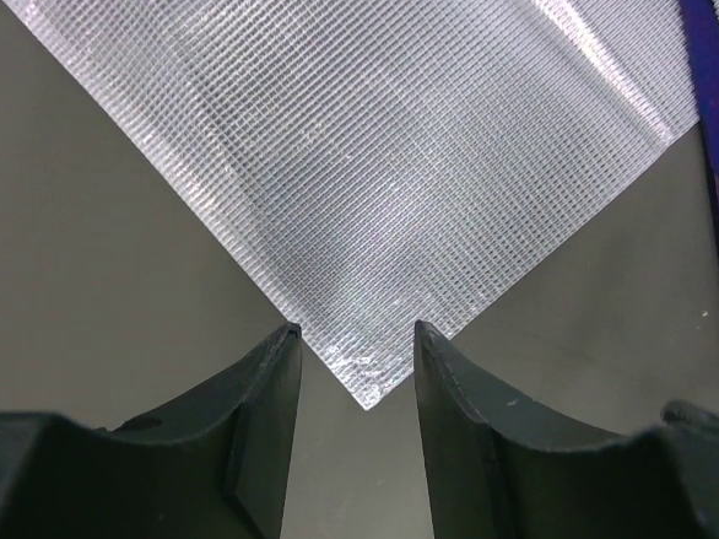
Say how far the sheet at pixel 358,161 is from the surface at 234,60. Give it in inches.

2.6 in.

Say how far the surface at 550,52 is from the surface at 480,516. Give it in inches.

7.9 in.

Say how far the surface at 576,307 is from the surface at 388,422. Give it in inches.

3.9 in.

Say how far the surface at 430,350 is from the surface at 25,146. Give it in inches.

7.2 in.

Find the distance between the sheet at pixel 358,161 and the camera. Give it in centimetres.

20.3 cm.

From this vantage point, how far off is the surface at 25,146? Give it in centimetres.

19.0 cm.

